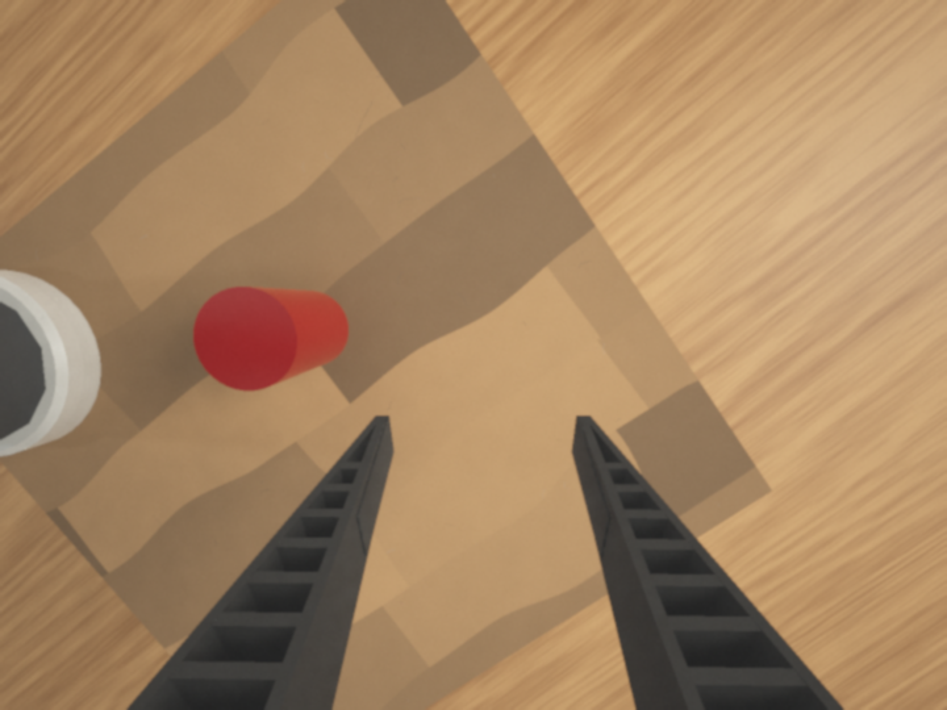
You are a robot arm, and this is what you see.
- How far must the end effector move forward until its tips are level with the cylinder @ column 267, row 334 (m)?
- approximately 0.029 m
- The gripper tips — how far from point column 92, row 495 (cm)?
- approximately 22.8 cm
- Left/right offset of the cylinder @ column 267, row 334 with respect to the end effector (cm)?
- left by 7.7 cm
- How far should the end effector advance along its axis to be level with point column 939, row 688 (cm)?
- approximately 1.1 cm
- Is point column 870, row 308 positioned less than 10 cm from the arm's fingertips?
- no
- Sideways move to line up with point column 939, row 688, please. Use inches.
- right by 9.9 in
